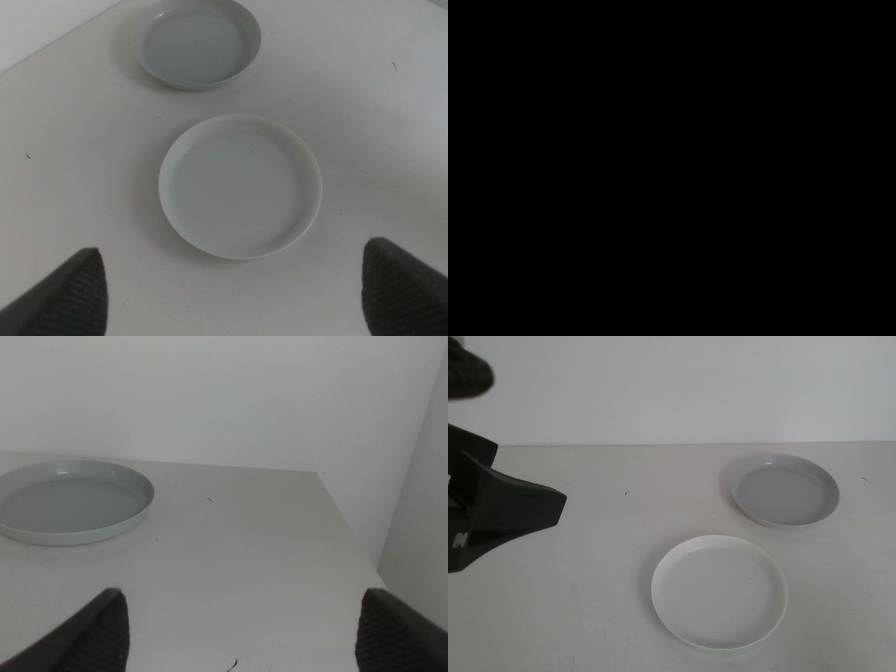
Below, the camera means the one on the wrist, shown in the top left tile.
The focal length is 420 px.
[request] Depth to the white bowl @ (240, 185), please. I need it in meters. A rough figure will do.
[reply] The distance between the lens and the white bowl @ (240, 185) is 0.51 m.
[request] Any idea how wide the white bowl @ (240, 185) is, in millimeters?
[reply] For the white bowl @ (240, 185), the width is 187 mm.
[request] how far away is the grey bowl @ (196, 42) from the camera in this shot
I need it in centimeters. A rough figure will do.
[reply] The grey bowl @ (196, 42) sits 67 cm from the camera.
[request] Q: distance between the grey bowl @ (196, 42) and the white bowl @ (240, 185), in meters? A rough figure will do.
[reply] Between the grey bowl @ (196, 42) and the white bowl @ (240, 185), the distance is 0.28 m.
